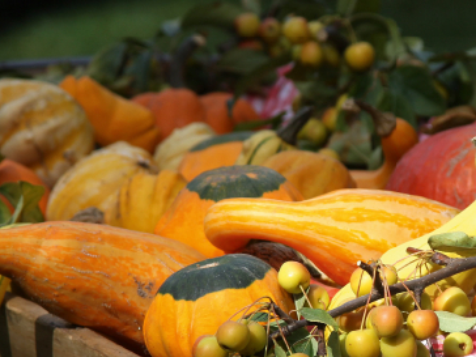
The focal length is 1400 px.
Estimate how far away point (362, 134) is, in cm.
141.3
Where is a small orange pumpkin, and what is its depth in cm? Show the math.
Pixel: (215, 192)
Opposite edges: (156, 232), (279, 173)
Span in the image = √((279 − 156)² + (232 − 173)²) = 136 px
Physical span ≈ 11.2 cm
Distance = focal length × physical span / span in the image = 1400 × 11.2 / 136 = 115.3 cm
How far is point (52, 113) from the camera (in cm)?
144.0
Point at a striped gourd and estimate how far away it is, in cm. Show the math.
Pixel: (330, 224)
Opposite edges: (204, 229), (455, 213)
Span in the image = √((455 − 204)² + (229 − 213)²) = 252 px
Physical span ≈ 19.3 cm
Distance = focal length × physical span / span in the image = 1400 × 19.3 / 252 = 107.2 cm
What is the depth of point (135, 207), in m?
1.244
